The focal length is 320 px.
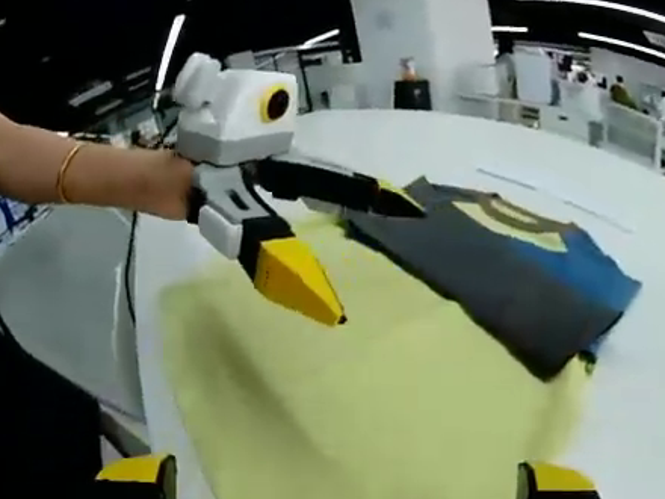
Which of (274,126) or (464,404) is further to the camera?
(274,126)

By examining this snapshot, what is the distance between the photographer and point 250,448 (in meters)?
0.161

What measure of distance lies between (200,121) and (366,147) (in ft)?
2.071

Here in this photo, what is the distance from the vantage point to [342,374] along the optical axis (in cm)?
20.1

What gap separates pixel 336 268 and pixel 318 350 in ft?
0.343

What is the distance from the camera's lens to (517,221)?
1.100ft

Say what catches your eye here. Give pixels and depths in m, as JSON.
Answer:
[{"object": "garment", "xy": [502, 266], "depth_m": 0.268}, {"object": "template sheet", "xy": [351, 425], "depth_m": 0.165}]

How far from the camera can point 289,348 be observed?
9.05 inches

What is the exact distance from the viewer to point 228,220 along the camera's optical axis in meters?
0.155

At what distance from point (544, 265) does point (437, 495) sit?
0.771 feet

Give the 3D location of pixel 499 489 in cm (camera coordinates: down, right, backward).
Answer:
(11.6, 8.7, -11.2)

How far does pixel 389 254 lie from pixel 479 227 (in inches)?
4.50

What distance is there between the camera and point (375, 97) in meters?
3.136

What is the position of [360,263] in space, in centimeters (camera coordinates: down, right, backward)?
(1.4, 2.7, -31.1)

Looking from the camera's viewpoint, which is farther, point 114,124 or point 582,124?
point 114,124

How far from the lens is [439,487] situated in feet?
0.400

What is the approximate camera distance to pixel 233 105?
6.93 inches

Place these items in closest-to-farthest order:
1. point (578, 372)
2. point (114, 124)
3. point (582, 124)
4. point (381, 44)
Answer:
point (578, 372) → point (582, 124) → point (381, 44) → point (114, 124)
